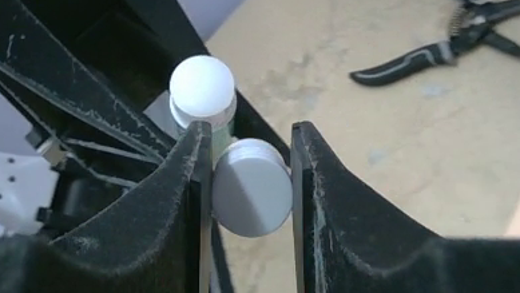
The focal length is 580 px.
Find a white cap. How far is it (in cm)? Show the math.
Pixel: (251, 189)
Opposite edges: (251, 139), (251, 236)
Span in pixels = 236 - 139 = 97 px
True span: about 2.3 cm
Distance = focal length * true span / span in pixels = 580 * 2.3 / 97 = 13.8 cm
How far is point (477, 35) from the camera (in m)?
0.44
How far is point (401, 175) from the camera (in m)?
0.45
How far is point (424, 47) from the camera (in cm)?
47.3
